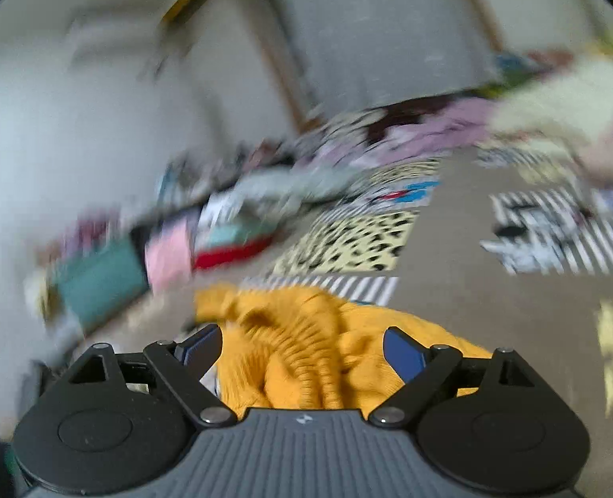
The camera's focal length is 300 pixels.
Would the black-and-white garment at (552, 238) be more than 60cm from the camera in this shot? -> no
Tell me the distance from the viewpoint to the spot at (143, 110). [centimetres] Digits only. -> 189.1
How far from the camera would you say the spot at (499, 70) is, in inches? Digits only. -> 45.0
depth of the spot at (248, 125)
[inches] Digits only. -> 82.7
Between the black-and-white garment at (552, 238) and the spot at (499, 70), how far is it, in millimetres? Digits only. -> 1462
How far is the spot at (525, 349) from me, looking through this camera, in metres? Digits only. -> 0.201
